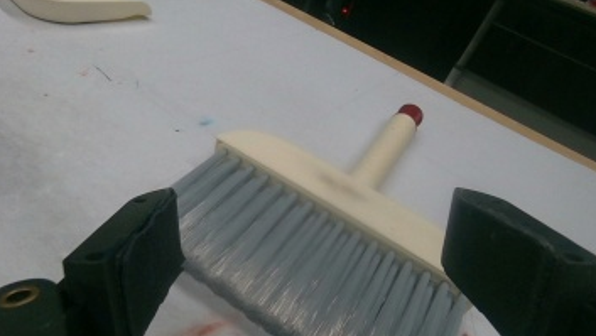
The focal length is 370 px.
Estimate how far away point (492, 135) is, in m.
0.361
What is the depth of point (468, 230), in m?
0.087
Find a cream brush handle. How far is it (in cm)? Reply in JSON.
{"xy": [387, 149], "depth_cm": 25.6}
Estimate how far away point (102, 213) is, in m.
0.177
